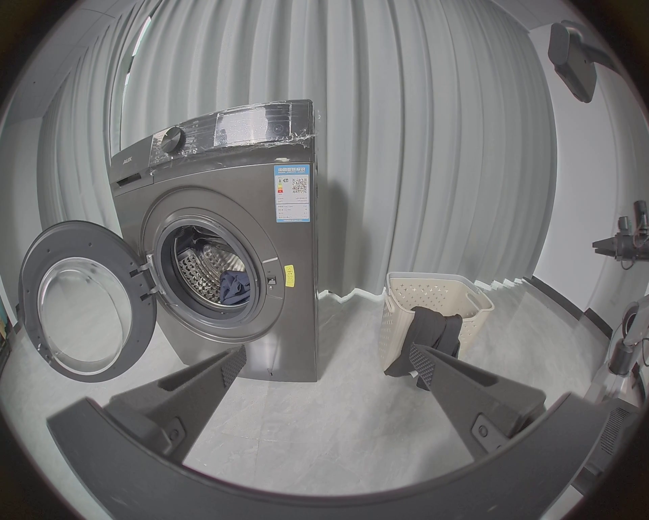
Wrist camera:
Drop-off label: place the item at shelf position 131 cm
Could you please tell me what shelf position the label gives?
The label gives a shelf position of 131 cm.
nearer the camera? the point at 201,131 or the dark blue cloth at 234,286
The point at 201,131 sits closer.
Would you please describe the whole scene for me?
A dark grey front-loading washing machine stands on a pale floor in front of long, light-coloured curtains, with some dark fabric inside its drum. To its right is a cream basket with dark fabric hanging over the edge. Two dark gripper jaws reach in from the bottom of the view.
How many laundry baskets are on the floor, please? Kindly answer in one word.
One
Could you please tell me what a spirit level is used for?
A spirit level is used to check whether a surface is perfectly horizontal or vertical.
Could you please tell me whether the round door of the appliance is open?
Yes, the round door is standing open.
